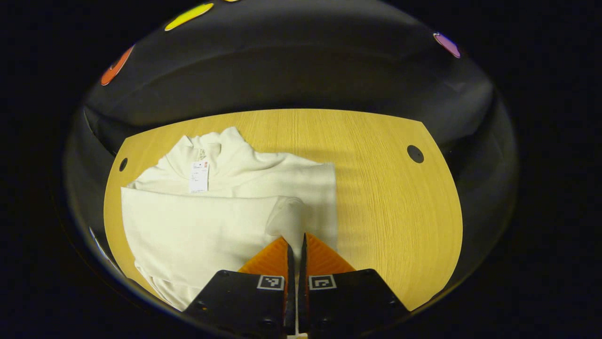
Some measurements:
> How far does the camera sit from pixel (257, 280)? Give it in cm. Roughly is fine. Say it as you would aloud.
six centimetres
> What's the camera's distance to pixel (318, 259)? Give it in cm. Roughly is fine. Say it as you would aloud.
nine centimetres
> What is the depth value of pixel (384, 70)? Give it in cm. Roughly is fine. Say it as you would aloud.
nineteen centimetres
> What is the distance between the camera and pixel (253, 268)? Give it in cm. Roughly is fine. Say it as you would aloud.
eight centimetres
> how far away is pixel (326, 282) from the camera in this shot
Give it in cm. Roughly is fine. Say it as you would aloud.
six centimetres
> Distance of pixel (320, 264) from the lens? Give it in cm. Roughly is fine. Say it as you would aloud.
nine centimetres
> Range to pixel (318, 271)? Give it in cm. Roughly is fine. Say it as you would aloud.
eight centimetres
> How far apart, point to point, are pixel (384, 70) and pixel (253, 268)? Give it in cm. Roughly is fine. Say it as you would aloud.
thirty-eight centimetres
